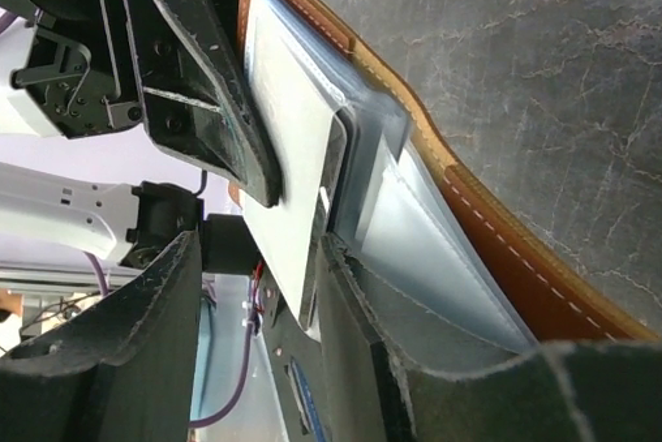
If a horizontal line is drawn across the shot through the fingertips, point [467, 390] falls below it.
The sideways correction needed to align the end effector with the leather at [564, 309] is 5.2 cm right.
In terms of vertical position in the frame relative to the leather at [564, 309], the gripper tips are further up.
